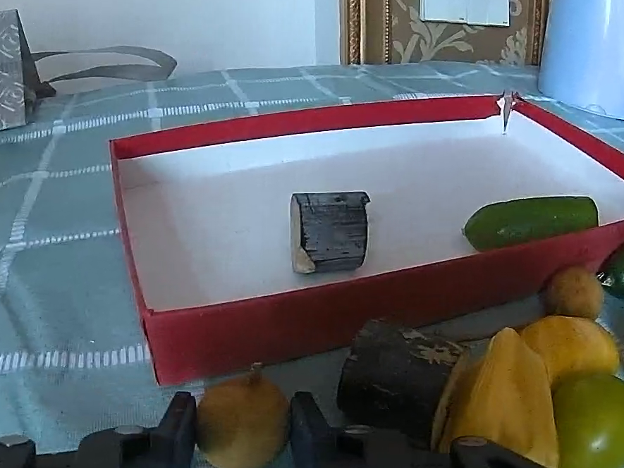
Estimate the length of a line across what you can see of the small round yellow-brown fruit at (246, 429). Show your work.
True size: about 2.7 cm
Edge pixels: (223, 381), (264, 467)
Size in pixels = sqrt((264 - 223)^2 + (467 - 381)^2) = 95 px
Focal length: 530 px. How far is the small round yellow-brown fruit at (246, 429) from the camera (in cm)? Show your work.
Depth = focal length * true size / size in pixels = 530 * 2.7 / 95 = 15.1 cm
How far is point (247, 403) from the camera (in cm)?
14.1
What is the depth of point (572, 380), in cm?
14.5
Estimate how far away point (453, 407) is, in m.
0.137
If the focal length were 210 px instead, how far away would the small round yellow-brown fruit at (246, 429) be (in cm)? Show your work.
Depth = focal length * true size / size in pixels = 210 * 2.7 / 95 = 6.0 cm
